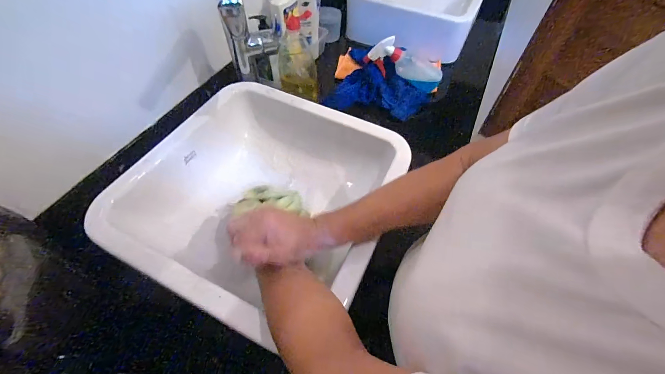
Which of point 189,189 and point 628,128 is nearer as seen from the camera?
point 628,128

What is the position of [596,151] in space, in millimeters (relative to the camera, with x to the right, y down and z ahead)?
(169, -23, 187)

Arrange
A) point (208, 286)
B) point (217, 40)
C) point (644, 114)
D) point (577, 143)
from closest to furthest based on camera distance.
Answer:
point (644, 114) → point (577, 143) → point (208, 286) → point (217, 40)

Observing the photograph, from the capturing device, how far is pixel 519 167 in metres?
0.231

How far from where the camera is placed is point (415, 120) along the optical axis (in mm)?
814

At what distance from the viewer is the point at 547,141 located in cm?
22.5

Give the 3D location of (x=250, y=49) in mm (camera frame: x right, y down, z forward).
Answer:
(-160, -269, 570)

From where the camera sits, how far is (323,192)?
56.9 cm

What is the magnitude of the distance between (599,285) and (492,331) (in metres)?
0.056

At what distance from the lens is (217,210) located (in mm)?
555

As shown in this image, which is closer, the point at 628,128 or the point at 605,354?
the point at 605,354

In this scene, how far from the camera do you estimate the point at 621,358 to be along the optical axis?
11.9 centimetres

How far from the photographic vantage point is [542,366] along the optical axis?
0.135 metres

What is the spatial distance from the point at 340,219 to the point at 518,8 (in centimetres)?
150.6

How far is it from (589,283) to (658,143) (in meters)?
0.091

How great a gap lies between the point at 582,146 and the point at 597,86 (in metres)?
0.067

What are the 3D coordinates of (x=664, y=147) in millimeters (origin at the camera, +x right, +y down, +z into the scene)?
(181, -21, 158)

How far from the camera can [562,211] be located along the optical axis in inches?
7.29

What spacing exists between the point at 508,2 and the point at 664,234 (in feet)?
5.076

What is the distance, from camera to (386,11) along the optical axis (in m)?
0.913

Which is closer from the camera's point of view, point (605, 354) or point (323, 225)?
point (605, 354)

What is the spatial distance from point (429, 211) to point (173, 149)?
0.438 m

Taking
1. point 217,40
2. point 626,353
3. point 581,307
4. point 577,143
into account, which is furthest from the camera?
point 217,40
